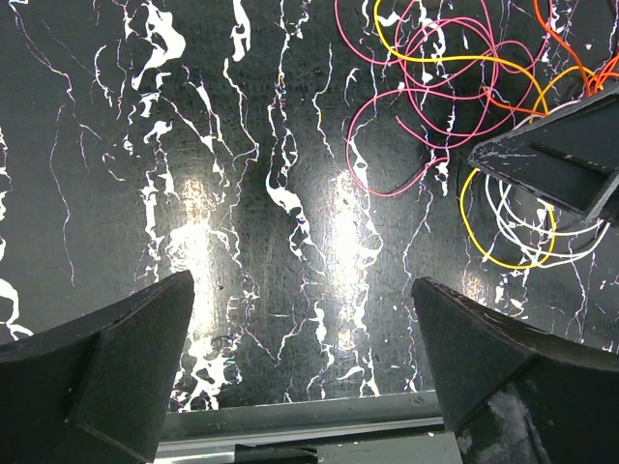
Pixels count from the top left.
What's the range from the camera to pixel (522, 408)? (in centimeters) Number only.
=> 7.7
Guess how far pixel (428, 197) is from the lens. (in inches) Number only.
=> 11.9
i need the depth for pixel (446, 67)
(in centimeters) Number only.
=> 28.4
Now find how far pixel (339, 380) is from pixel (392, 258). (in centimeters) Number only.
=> 11.4
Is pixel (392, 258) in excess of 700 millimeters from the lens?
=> No.
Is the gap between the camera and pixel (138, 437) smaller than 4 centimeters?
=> No.
